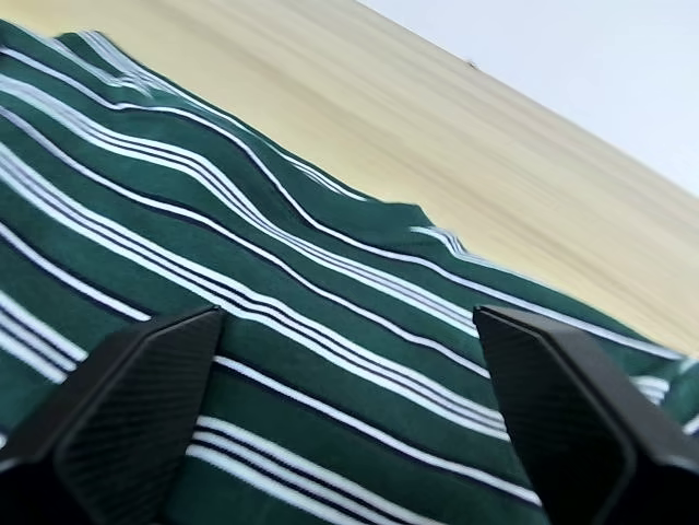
Q1. From the camera, how far is the point at (430,483)?
[A] 0.091 m [B] 0.167 m
A1. A

Q2. Quick one: depth of the point at (69,362)?
[A] 0.140 m [B] 0.092 m
A2. B

Q3. Which is nearer in depth, the point at (624,343) or the point at (174,241)?
[A] the point at (624,343) [B] the point at (174,241)
A3. B

Q4. Depth to the point at (297,329), please.
[A] 0.102 m [B] 0.038 m [C] 0.062 m [D] 0.023 m
A4. A

Q5. Distance from camera to the point at (384,366): does it exceed 0.05 m?
[A] No [B] Yes
A5. B

